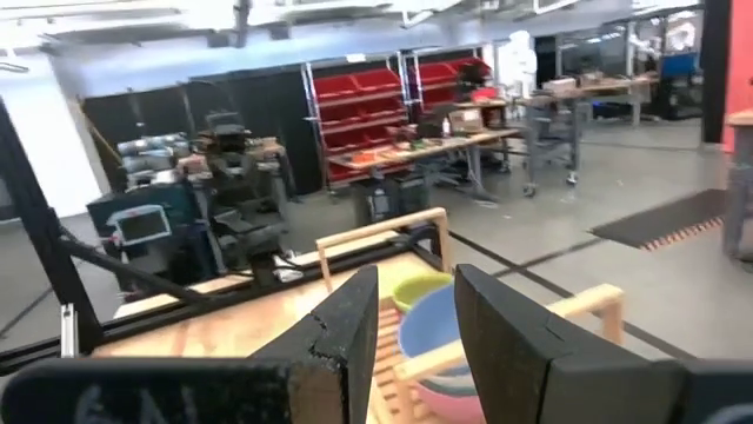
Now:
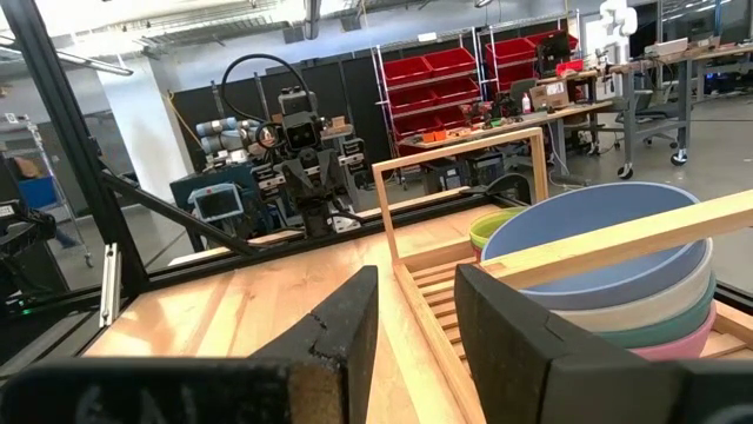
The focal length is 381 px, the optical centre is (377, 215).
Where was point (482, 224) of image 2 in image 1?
[402, 286]
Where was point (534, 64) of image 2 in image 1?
[454, 87]
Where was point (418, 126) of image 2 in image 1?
[347, 141]
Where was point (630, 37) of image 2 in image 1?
[531, 74]
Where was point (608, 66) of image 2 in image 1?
[515, 98]
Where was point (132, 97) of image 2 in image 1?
[29, 96]
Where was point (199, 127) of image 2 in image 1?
[121, 146]
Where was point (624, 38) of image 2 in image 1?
[526, 75]
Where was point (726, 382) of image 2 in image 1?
on the gripper
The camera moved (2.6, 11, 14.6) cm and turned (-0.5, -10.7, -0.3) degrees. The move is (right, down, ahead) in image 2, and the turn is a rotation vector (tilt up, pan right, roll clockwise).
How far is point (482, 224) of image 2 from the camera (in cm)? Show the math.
In image 1: (402, 286)
Lens distortion: small
With the camera's turn undone = (402, 286) rotated by (0.5, 10.7, 0.3) degrees = (475, 285)
Parallax in y = 285 − 224 = 61 px
Pixels from centre = 285 − 215 = 70 px
Depth = (focal length × move down − pixels from centre × move ahead) ÷ parallax = (381 × 11 − 70 × 14.6) ÷ 61 = (4191 − 1022) ÷ 61 = 3169 ÷ 61 = 52.0 cm
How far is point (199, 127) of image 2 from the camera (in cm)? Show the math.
In image 1: (121, 146)
Lens distortion: small
With the camera's turn undone = (121, 146) rotated by (0.5, 10.7, 0.3) degrees = (214, 148)
Parallax in y = 148 − 127 = 21 px
Pixels from centre = 148 − 215 = -67 px
Depth = (focal length × move down − pixels from centre × move ahead) ÷ parallax = (381 × 11 − (-67) × 14.6) ÷ 21 = (4191 − (-978.2)) ÷ 21 = 5169.2 ÷ 21 = 246.2 cm
